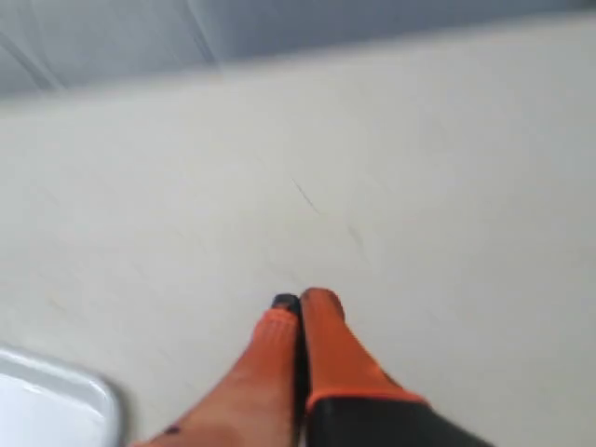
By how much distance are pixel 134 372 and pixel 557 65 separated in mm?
425

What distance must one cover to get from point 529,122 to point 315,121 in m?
0.179

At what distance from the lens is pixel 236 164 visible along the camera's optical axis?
1.383 ft

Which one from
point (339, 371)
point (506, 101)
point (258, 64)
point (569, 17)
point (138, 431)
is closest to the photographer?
point (339, 371)

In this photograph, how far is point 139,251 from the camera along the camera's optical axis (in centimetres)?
39.8

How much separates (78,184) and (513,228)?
0.390 metres

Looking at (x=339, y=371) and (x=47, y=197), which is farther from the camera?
(x=47, y=197)

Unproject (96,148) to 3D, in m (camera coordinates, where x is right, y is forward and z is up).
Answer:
(-0.204, 0.470, 0.058)

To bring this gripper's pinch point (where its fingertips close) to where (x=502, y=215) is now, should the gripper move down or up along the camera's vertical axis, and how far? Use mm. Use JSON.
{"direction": "up", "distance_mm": 26}

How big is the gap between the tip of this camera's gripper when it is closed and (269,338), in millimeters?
30

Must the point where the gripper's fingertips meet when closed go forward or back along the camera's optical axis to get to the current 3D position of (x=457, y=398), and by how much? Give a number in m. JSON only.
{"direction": "forward", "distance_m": 0.166}

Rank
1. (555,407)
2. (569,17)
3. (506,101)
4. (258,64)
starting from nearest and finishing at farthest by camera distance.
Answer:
(555,407), (506,101), (569,17), (258,64)

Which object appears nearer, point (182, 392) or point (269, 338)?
point (269, 338)

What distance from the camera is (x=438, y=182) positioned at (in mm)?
367

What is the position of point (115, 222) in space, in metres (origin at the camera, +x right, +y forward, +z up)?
(-0.165, 0.420, -0.015)

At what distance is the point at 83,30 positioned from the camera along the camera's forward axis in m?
0.585

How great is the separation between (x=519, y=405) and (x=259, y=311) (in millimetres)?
180

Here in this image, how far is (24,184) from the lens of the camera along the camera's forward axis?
0.469 m

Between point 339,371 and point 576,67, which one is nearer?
point 339,371

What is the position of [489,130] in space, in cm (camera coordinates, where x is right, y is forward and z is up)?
(15.8, 38.0, 6.1)

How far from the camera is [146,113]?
1.567 feet

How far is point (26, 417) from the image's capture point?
342 millimetres

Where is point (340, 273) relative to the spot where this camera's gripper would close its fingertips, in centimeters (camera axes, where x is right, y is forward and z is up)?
(3.1, 22.7, -1.8)

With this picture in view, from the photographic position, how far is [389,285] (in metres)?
0.334

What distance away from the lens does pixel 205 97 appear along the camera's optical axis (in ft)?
1.544

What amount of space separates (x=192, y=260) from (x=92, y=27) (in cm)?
37.3

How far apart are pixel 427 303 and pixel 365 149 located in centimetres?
14.3
